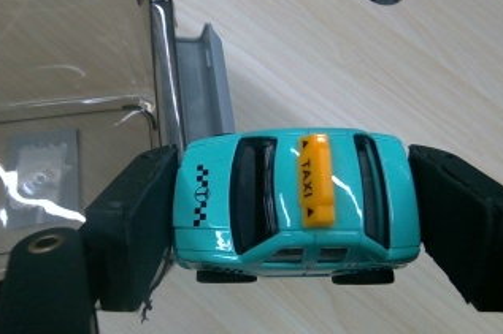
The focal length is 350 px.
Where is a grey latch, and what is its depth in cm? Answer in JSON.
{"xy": [200, 83], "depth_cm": 18.2}
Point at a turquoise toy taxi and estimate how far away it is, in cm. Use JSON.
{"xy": [295, 195], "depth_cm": 7.0}
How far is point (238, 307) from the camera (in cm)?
24.6
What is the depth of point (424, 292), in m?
0.261
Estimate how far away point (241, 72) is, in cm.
29.8
